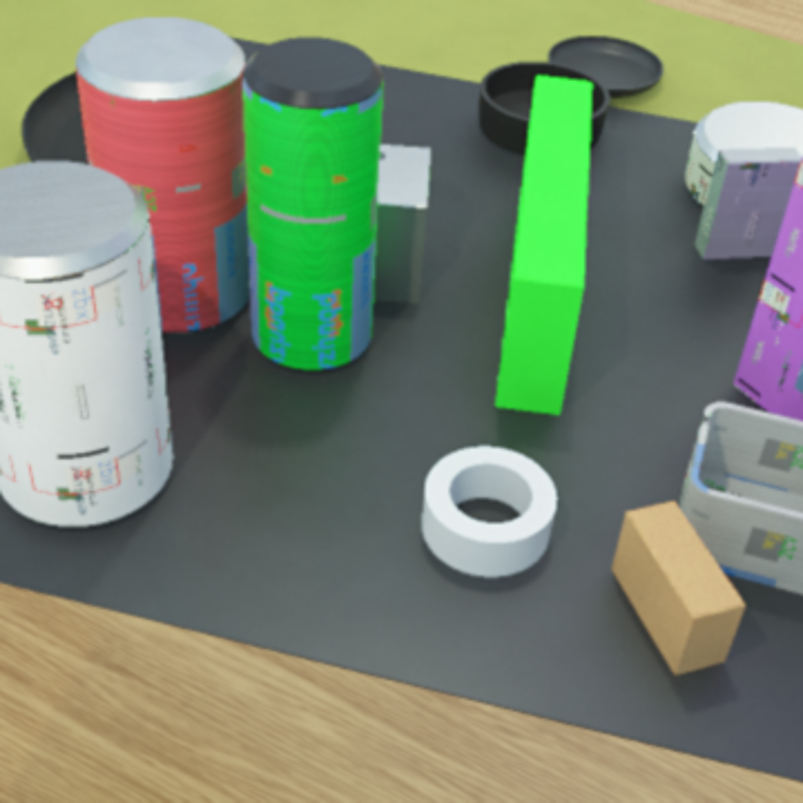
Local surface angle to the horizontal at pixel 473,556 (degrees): 90 degrees
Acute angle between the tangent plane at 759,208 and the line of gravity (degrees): 0 degrees
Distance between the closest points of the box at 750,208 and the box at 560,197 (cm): 6 centimeters
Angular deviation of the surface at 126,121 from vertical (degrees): 0 degrees
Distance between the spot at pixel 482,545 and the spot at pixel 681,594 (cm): 7 centimeters
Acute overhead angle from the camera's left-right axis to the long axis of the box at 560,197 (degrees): 82 degrees
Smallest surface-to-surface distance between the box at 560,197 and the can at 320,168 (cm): 6 centimeters
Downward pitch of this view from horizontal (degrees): 42 degrees
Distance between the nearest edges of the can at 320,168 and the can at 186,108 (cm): 1 centimeter
